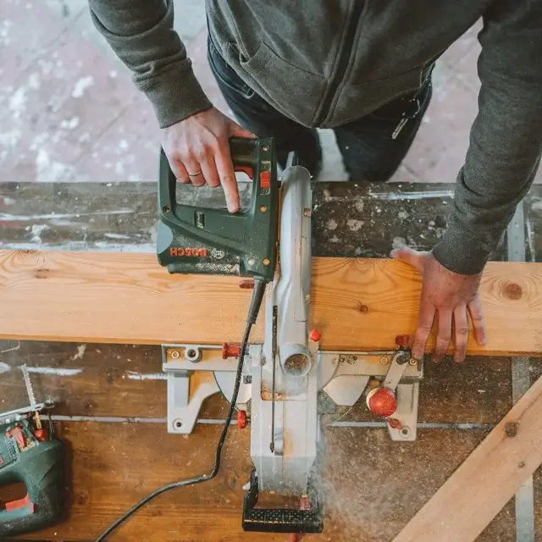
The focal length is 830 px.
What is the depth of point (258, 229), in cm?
135.5
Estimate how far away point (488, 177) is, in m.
1.264
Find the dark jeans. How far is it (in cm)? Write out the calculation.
Location: (350, 137)
Endpoints: (226, 102), (409, 146)
Size in the image = √((409 − 226)² + (146 − 102)²) = 188 px
True size ≈ 37.0 cm
Depth = focal length × true size ÷ size in the image = 830 × 37.0 ÷ 188 = 163.4 cm
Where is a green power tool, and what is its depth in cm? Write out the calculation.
Location: (223, 226)
Endpoints: (168, 270), (275, 172)
Size in the image = √((275 − 168)² + (270 − 172)²) = 145 px
True size ≈ 24.3 cm
Depth = focal length × true size ÷ size in the image = 830 × 24.3 ÷ 145 = 139.1 cm
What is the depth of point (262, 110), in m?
1.536
